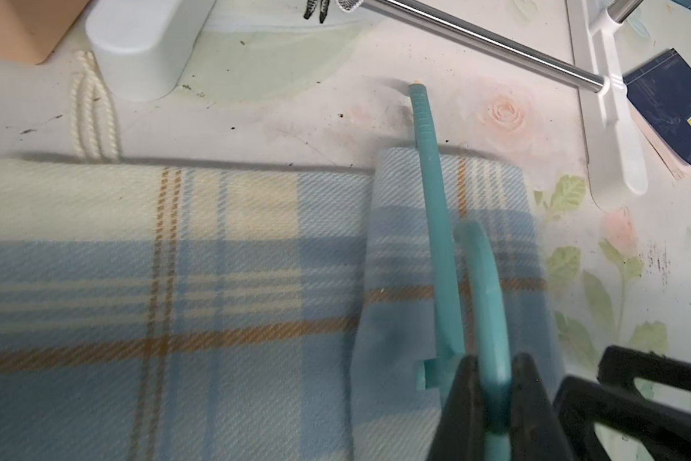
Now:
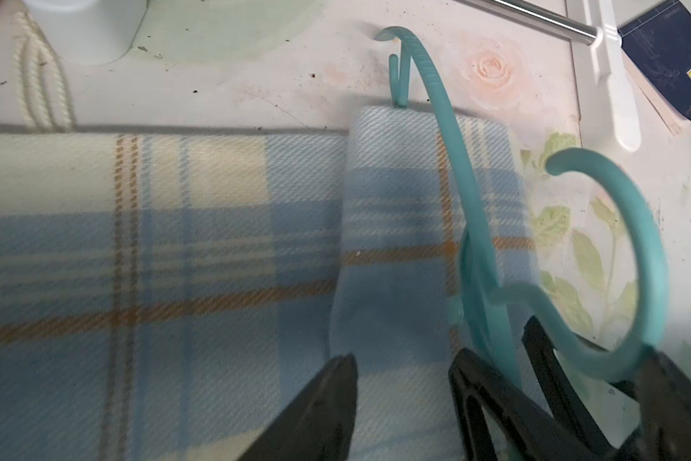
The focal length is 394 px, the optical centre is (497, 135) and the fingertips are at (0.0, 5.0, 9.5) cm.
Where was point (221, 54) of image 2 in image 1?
[258, 93]
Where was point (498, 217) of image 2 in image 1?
[514, 258]
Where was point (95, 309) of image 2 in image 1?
[130, 337]
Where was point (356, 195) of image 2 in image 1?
[381, 233]
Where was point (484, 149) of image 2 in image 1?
[501, 191]
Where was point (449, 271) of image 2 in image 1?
[467, 311]
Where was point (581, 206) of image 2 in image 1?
[591, 247]
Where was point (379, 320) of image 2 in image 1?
[400, 359]
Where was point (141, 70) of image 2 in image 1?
[184, 106]
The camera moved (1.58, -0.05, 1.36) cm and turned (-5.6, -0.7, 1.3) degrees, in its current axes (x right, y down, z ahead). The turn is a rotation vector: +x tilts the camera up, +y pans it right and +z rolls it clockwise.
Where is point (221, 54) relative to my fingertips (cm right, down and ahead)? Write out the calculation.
Same point in image 1: (258, 93)
Lens distortion: small
Without the rotation = (258, 93) rotated by (5.6, 0.7, -1.3) degrees = (260, 59)
Parallax in x = 260 - 221 = 39 px
Pixels from centre = 260 - 497 = -237 px
Depth = (focal length × move right - pixels from centre × move ahead) / parallax = (394 × 1.58 - (-237) × 1.36) / 39 = (622.52 - (-322.32)) / 39 = 944.84 / 39 = 24.2 cm
Right of the camera ≈ -16.9 cm
Down from the camera ≈ -4.7 cm
Offset = (right, down, depth) - fingertips = (-16.9, -4.7, 24.2) - (0.0, 5.0, 9.5) = (-16.9, -9.7, 14.7) cm
Between the fingers? no
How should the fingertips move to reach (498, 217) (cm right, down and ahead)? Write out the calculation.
Same point in image 1: (514, 258)
Lens distortion: small
Without the rotation = (514, 258) rotated by (5.6, 0.7, -1.3) degrees = (521, 216)
Parallax in x = 521 - 498 = 23 px
Pixels from centre = 521 - 497 = 24 px
Depth = (focal length × move right - pixels from centre × move ahead) / parallax = (394 × 1.58 - 24 × 1.36) / 23 = (622.52 - 32.64) / 23 = 589.88 / 23 = 25.6 cm
Right of the camera ≈ 0.1 cm
Down from the camera ≈ 5.0 cm
Offset = (right, down, depth) - fingertips = (0.1, 5.0, 25.6) - (0.0, 5.0, 9.5) = (0.1, 0.0, 16.1) cm
Between the fingers? no
